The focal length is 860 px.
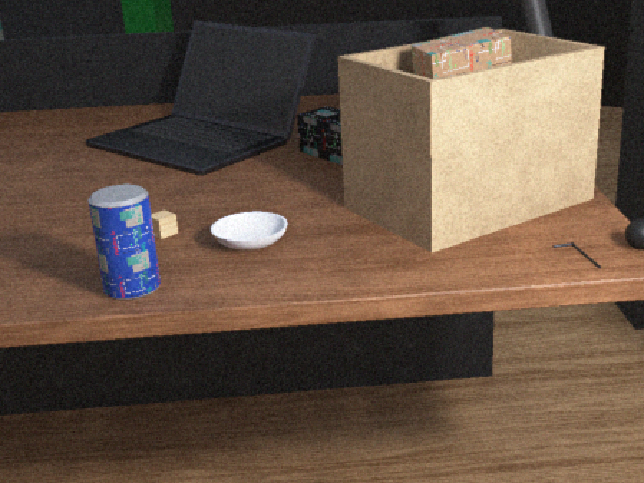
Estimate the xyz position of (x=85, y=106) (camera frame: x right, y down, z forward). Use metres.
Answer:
(-0.502, -0.287, 1.863)

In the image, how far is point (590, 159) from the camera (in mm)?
1202

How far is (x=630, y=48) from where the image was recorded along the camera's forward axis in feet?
7.324

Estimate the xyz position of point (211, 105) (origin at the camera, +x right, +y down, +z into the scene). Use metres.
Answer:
(-0.211, -0.262, 1.671)

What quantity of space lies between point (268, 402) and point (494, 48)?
1245 mm

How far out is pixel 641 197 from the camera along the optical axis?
222.8 cm

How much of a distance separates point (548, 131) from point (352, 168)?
27.3cm

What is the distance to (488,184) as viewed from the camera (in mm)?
1108

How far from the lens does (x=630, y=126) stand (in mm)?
2272

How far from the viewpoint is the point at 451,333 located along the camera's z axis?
2.126 m

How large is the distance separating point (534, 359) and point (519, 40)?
1.182 meters

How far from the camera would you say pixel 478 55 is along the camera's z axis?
113.7 cm

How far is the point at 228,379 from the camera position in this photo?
2.148 m

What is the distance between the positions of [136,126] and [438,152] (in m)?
0.796

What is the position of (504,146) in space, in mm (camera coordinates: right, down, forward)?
(235, -122, 1103)

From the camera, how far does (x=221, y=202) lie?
4.252ft
